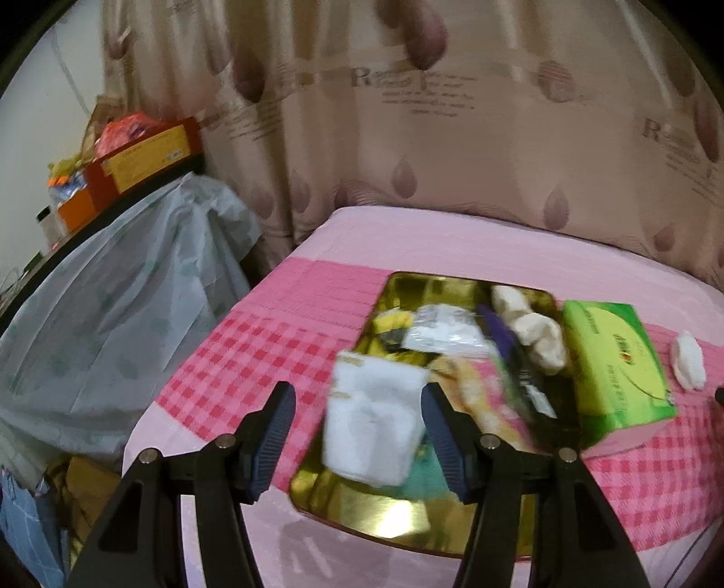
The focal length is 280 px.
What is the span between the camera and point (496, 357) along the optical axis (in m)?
0.188

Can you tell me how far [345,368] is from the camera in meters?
0.169

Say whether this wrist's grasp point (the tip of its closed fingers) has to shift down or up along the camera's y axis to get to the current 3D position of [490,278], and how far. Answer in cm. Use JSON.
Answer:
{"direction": "up", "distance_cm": 7.7}

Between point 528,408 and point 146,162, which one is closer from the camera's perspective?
point 528,408

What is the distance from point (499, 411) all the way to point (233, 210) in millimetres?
793

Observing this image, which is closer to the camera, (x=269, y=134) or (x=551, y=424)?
(x=551, y=424)

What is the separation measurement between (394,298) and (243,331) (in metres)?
0.182

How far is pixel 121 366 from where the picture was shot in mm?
489

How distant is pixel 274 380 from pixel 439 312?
16.6 centimetres

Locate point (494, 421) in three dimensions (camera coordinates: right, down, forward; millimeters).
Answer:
(86, 69, 150)

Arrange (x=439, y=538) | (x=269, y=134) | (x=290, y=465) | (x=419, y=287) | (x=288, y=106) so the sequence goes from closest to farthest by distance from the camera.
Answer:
(x=439, y=538) < (x=290, y=465) < (x=419, y=287) < (x=288, y=106) < (x=269, y=134)

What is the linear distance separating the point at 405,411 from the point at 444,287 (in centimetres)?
15.8

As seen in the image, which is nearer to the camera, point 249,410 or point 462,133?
point 249,410

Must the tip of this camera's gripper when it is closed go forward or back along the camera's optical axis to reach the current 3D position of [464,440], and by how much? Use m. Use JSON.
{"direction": "back", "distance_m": 0.055}

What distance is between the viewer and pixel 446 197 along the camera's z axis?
46.6cm

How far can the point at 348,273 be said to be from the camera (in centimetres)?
37.8

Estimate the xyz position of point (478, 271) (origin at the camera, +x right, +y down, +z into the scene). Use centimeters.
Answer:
(16.3, -5.4, 34.6)

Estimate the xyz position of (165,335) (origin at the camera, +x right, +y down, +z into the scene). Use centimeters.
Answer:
(-49.7, 6.2, 59.3)

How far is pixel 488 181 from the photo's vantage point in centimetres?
40.1

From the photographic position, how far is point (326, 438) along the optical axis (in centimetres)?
15.8

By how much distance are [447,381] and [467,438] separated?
0.372 feet

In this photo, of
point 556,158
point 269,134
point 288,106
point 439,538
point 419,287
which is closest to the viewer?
point 439,538

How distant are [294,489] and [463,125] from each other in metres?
0.507

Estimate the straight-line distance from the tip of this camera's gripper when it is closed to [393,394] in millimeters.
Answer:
36

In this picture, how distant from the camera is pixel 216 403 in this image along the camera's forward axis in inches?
9.45

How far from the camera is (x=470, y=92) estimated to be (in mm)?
298

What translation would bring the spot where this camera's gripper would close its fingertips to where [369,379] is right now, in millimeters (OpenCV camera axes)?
(7, 6, 31)
